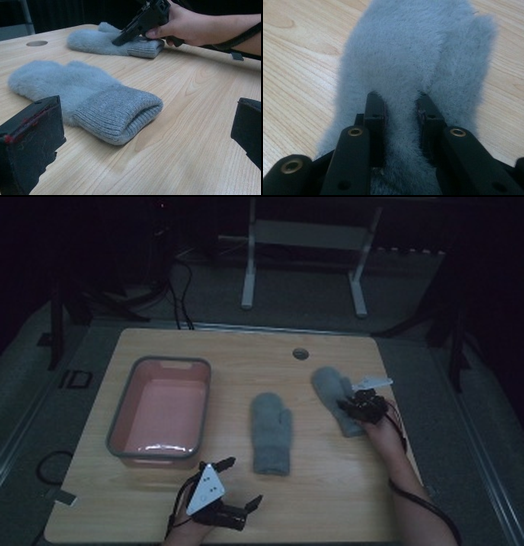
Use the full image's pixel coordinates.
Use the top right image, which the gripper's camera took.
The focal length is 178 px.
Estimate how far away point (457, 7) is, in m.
0.17
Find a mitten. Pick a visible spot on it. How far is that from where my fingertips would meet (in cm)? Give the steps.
Where the fingertips would meet: at (392, 110), depth ≈ 11.2 cm
Mitten: at (418, 49), depth ≈ 13.3 cm
Ahead = object depth - fingertip depth = 13.3 - 11.2 = 2.1 cm
Right of the fingertips ≈ 2.1 cm
Down from the fingertips ≈ -4.5 cm
Straight-line distance = √(ahead² + right² + down²) = √(2.1² + 2.1² + (-4.5)²) = 5.4 cm
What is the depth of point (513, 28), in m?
0.17
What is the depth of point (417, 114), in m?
0.09
